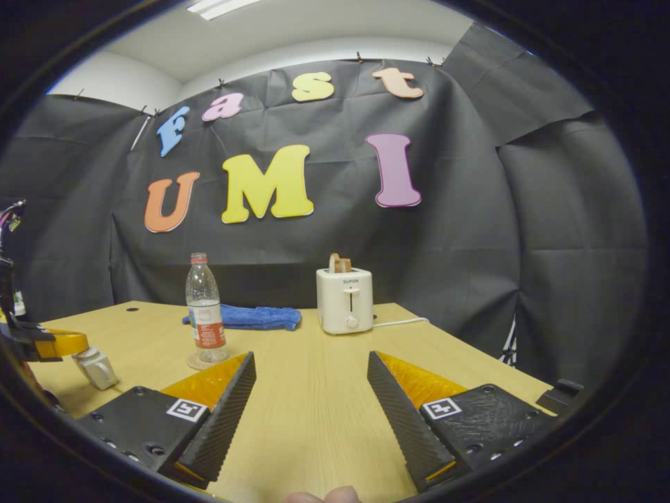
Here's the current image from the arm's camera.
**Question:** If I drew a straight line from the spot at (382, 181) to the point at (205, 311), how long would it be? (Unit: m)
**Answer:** 0.636

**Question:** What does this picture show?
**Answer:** A fisheye view past two gripper jaws shows a wooden table with a bottle, a blue cloth and a white toaster in front of a black curtain with colourful letters.

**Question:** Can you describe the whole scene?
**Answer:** A light wooden table holds a clear plastic bottle on a round coaster, a folded blue cloth and a white toaster with bread sticking out of the top. Behind it hangs a black curtain with colourful letters spelling "Fast UMI". Two black and orange gripper jaws reach in from the bottom, and part of another orange-tipped device is at the left by a small whitish object.

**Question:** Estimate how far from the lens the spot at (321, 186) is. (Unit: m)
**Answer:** 0.725

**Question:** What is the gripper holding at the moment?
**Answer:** The gripper in the foreground is open and holding nothing.

